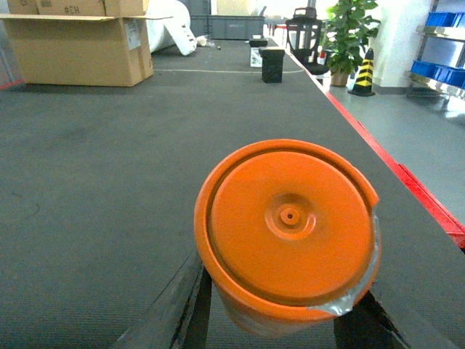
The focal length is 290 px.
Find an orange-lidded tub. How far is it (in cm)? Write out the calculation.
Position in the image: (288, 238)
Edge pixels: (259, 142), (322, 320)
Apparent span = √((322 − 259)² + (320 − 142)²) = 189 px
Actual span ≈ 4.3 cm
Depth = focal length × actual span ÷ apparent span = 290 × 4.3 ÷ 189 = 6.6 cm
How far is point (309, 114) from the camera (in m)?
0.926
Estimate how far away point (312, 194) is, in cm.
6.7
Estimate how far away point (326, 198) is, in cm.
6.7
